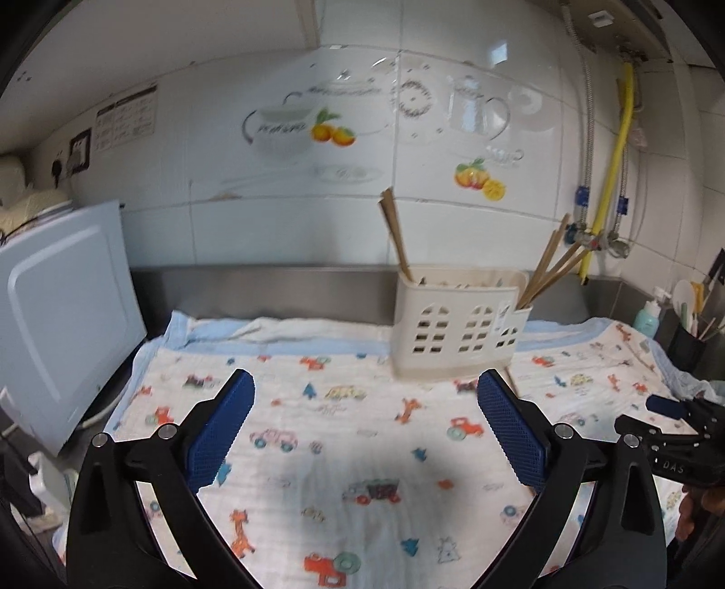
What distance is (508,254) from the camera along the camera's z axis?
46.9 cm

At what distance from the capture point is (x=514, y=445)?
0.072 metres

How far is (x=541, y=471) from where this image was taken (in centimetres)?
5.4

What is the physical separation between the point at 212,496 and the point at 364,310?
34.8 centimetres

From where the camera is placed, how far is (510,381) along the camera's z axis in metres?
0.359

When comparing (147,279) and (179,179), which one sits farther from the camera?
(147,279)

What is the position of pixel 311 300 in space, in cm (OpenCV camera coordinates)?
(-8.5, 1.1, 43.8)

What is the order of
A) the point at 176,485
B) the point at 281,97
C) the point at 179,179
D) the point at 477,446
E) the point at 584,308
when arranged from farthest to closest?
the point at 584,308 > the point at 179,179 > the point at 281,97 > the point at 477,446 > the point at 176,485

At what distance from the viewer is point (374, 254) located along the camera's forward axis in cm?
44.8

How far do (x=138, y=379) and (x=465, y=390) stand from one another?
46.7cm

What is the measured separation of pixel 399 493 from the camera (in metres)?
0.212

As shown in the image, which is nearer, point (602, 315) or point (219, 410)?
point (219, 410)

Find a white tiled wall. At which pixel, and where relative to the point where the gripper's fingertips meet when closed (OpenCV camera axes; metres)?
(290, 227), offset (-0.116, -0.137, 0.285)

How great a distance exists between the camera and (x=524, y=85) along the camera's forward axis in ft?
1.099

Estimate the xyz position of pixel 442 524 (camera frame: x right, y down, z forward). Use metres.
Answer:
(0.069, 0.207, 0.178)

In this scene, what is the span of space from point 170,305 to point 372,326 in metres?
0.368

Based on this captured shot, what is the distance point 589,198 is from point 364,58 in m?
0.516

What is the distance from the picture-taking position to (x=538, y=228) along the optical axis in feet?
1.481

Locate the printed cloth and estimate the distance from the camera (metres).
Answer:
(345, 453), 0.254 metres
